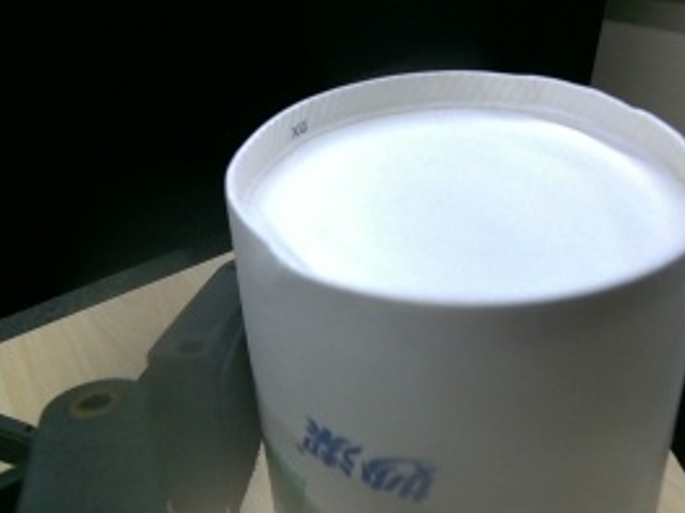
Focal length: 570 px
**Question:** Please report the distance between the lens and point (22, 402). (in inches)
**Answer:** It's 16.3 inches away.

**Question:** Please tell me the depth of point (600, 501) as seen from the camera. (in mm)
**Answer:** Somewhere near 63 millimeters.

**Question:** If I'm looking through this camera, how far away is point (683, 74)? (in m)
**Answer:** 1.394 meters from the camera.

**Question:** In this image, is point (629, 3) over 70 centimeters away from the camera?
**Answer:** Yes.

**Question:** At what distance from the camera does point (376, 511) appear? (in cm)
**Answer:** Around 6.5 centimeters.

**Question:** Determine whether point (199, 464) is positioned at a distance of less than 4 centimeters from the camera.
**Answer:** No.

